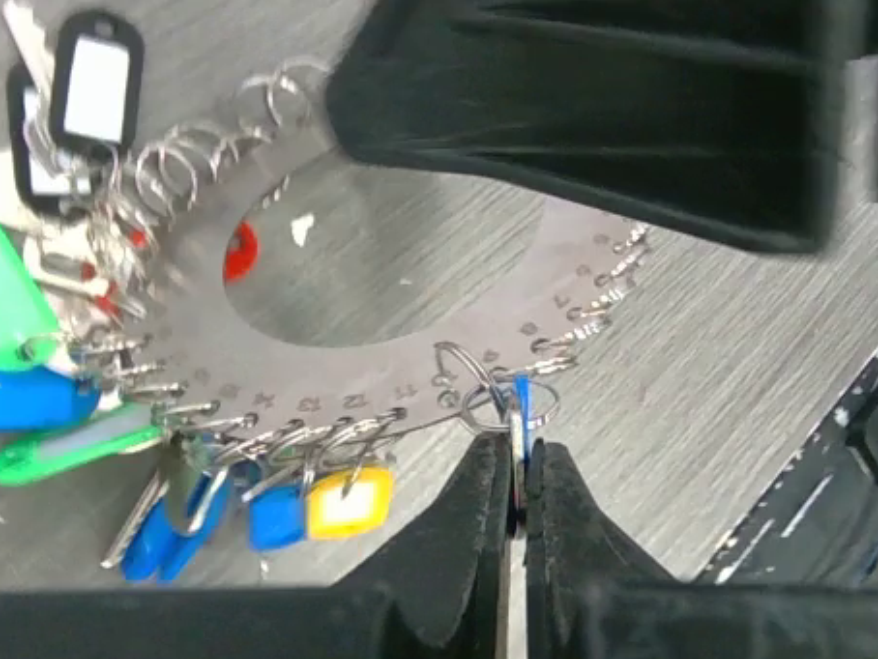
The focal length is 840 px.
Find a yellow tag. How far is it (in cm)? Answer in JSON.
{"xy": [343, 513], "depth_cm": 21.1}
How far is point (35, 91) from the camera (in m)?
0.231
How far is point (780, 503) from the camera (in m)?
0.348
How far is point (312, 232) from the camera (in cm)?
26.5
